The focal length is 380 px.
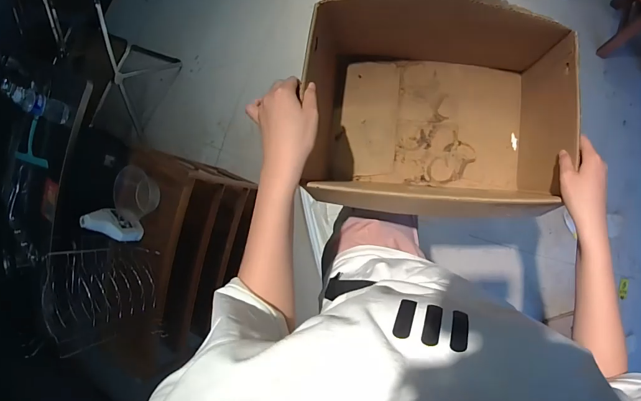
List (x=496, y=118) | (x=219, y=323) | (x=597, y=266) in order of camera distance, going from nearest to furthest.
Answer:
(x=219, y=323)
(x=597, y=266)
(x=496, y=118)

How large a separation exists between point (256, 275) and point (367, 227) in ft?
0.960

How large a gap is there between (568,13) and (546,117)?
1.414m

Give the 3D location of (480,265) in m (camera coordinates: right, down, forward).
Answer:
(0.637, 0.278, 1.447)

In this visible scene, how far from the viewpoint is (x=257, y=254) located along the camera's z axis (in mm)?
437

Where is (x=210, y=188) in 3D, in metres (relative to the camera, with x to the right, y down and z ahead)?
(-0.322, -0.026, 1.077)

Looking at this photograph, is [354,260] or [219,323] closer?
[219,323]

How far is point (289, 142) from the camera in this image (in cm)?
41.7

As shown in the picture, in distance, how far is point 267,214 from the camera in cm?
43.2

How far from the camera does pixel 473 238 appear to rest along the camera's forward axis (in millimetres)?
1461

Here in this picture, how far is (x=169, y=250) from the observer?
99.3 centimetres

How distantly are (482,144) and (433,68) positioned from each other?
0.164m

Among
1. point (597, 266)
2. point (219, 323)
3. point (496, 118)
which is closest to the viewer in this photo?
point (219, 323)

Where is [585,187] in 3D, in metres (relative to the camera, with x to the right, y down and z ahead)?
(0.300, -0.008, 0.360)

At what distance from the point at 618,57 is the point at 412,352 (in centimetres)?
182.3

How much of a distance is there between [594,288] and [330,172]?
0.457m

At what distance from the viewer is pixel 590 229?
13.99 inches

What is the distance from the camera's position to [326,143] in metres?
0.663

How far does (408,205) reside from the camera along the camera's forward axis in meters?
0.499

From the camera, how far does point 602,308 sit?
0.342 meters

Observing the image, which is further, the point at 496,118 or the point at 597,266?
the point at 496,118

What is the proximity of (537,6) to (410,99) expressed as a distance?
133.4cm

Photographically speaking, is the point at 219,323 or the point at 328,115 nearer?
the point at 219,323
